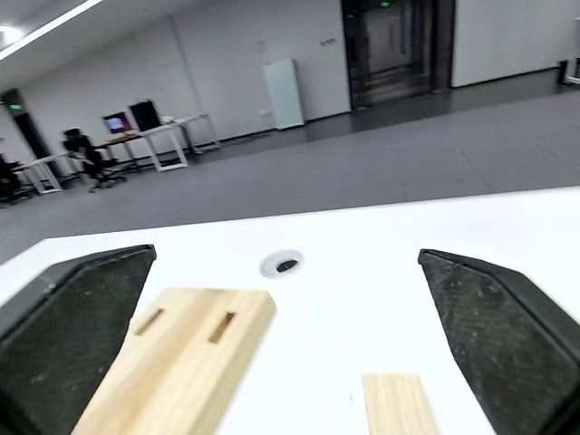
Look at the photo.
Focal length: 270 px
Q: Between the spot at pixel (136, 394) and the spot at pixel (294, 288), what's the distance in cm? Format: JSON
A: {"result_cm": 16.7}
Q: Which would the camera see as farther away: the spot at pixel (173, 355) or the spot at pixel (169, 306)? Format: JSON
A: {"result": "spot at pixel (169, 306)"}
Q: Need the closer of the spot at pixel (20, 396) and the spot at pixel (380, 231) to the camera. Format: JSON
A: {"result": "spot at pixel (20, 396)"}
